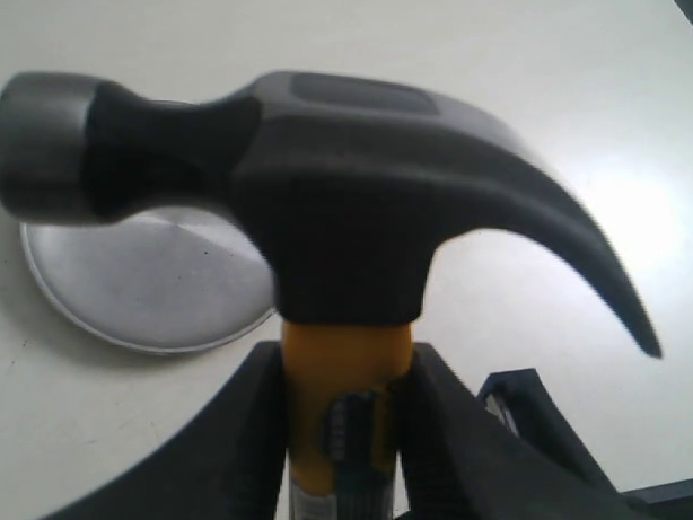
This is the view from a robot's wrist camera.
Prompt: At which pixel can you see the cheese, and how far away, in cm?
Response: not in frame

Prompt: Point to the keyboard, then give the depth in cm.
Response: not visible

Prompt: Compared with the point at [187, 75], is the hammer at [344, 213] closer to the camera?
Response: yes

